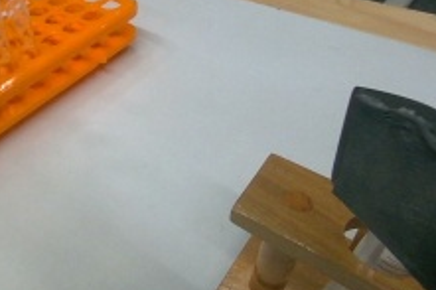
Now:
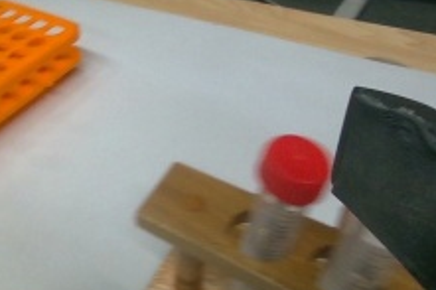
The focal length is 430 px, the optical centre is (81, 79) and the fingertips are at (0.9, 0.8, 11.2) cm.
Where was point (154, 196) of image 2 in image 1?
[252, 190]
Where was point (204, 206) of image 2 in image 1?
[311, 205]
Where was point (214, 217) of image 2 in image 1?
[324, 219]
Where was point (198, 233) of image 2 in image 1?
[305, 235]
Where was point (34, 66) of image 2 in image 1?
[88, 41]
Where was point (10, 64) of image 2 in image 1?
[64, 37]
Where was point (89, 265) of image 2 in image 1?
[151, 256]
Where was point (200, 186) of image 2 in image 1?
[303, 182]
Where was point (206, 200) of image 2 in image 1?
[312, 199]
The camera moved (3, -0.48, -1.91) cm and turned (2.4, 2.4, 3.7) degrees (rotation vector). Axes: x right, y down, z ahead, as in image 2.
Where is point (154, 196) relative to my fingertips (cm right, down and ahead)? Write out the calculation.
Match in image 1: (252, 190)
Lens distortion: small
Corrected for the turn = (252, 190) rotated by (-2.4, -2.4, -3.7) degrees = (241, 197)
Parallax in x = 241 - 154 = 87 px
Pixels from centre = 241 - 81 = 160 px
Depth = (focal length × move right - pixels from centre × move ahead) / parallax = (430 × 3 - 160 × (-1.91)) / 87 = (1290 - (-305.6)) / 87 = 1595.6 / 87 = 18.3 cm
Right of the camera = (x - centre x) × depth / focal length = (154 - 81) × 18.3 / 430 = 3.1 cm
Down from the camera = (y - centre y) × depth / focal length = (196 - 79) × 18.3 / 430 = 5.0 cm
From the fingertips = (right, down, depth) - fingertips = (3.1, 5.0, 18.3) - (0.9, 0.8, 11.2) = (2.2, 4.2, 7.1) cm
Between the fingers? no
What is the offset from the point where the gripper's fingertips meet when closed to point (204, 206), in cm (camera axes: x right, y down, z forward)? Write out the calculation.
Match in image 1: (311, 205)
Lens distortion: small
Corrected for the turn = (311, 205) rotated by (-2.4, -2.4, -3.7) degrees = (299, 207)
Parallax in x = 299 - 204 = 95 px
Pixels from centre = 299 - 81 = 218 px
Depth = (focal length × move right - pixels from centre × move ahead) / parallax = (430 × 3 - 218 × (-1.91)) / 95 = (1290 - (-416.38)) / 95 = 1706.38 / 95 = 18.0 cm
Right of the camera = (x - centre x) × depth / focal length = (204 - 81) × 18.0 / 430 = 5.1 cm
Down from the camera = (y - centre y) × depth / focal length = (206 - 79) × 18.0 / 430 = 5.3 cm
From the fingertips = (right, down, depth) - fingertips = (5.1, 5.3, 18.0) - (0.9, 0.8, 11.2) = (4.2, 4.5, 6.8) cm
Between the fingers? no
